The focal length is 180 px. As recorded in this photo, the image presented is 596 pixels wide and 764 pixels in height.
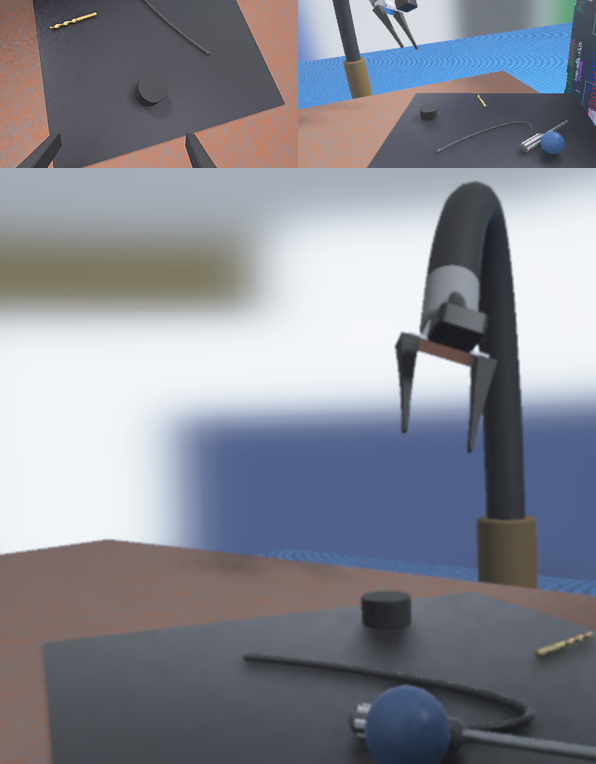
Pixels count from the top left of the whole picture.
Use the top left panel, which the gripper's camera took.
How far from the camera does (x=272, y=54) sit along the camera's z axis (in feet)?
1.322

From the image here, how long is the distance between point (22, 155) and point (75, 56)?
0.430 ft

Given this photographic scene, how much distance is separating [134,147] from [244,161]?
179mm

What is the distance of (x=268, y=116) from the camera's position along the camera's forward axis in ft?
1.113

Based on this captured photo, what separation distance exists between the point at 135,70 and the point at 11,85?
15.6cm

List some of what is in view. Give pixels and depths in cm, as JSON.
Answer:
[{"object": "cylinder", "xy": [150, 90], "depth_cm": 24.7}]

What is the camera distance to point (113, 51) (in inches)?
10.70

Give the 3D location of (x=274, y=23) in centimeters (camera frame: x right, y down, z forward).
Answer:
(29.9, -14.3, 44.6)

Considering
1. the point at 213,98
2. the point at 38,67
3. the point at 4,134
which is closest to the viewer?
the point at 4,134

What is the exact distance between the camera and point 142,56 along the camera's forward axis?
0.942 ft

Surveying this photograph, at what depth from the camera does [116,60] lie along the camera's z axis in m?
0.270

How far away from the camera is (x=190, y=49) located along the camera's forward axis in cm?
32.6

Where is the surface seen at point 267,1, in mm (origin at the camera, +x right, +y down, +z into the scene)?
(297, -207, 469)

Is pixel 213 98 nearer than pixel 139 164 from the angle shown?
No

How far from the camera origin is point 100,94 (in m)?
0.245

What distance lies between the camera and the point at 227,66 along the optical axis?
1.125 ft

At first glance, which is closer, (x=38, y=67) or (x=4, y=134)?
(x=4, y=134)

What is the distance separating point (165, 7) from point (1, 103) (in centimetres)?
28.7
